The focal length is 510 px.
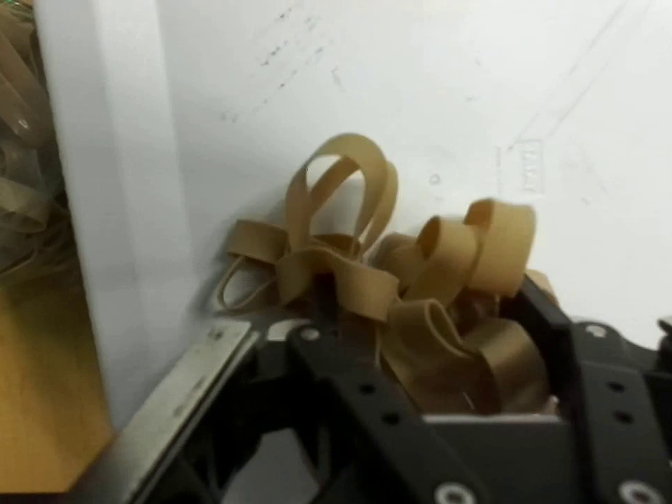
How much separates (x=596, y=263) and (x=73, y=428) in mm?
368

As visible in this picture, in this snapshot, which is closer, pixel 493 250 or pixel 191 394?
pixel 191 394

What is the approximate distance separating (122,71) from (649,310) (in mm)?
218

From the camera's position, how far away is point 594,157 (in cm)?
19.3

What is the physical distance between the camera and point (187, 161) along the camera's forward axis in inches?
7.32

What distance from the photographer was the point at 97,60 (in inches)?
6.96

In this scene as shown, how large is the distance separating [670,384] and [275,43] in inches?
6.09

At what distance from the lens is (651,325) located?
0.673 ft

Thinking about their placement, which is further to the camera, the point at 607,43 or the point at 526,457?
the point at 607,43

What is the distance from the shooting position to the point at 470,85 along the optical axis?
0.608 feet

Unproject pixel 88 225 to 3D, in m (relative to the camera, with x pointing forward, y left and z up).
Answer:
(0.185, 0.089, 0.010)

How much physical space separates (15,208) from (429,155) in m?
0.168

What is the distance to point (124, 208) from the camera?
18.6cm

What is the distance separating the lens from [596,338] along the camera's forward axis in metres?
0.113

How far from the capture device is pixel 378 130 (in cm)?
18.7

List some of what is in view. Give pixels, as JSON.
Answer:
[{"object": "rubber bands", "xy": [367, 290]}]

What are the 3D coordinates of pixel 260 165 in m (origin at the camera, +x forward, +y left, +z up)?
(0.188, 0.028, 0.032)

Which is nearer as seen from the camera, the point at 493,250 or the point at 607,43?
the point at 493,250
